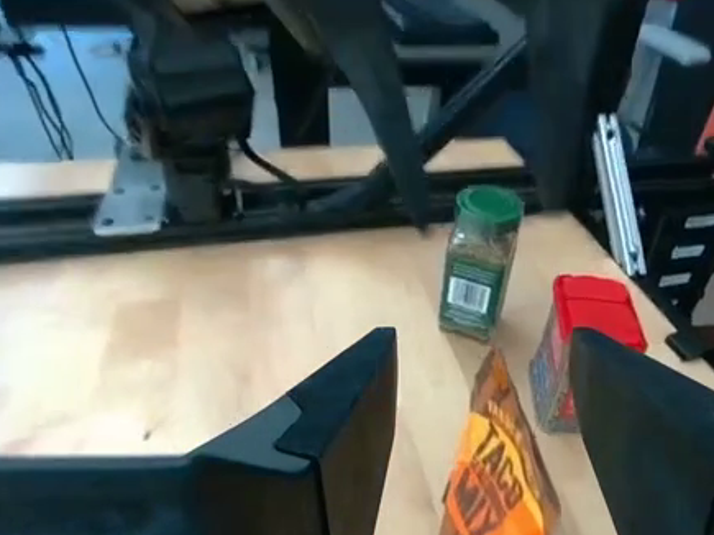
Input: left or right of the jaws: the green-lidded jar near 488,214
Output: right
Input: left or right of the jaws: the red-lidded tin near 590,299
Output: right
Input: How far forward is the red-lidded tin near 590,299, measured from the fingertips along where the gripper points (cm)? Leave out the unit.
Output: 19.7
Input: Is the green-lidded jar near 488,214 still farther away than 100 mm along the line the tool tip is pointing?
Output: Yep
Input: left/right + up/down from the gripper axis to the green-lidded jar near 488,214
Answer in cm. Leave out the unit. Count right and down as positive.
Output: (2.4, 2.9)
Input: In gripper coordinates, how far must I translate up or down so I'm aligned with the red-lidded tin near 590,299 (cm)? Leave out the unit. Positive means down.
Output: 7.2
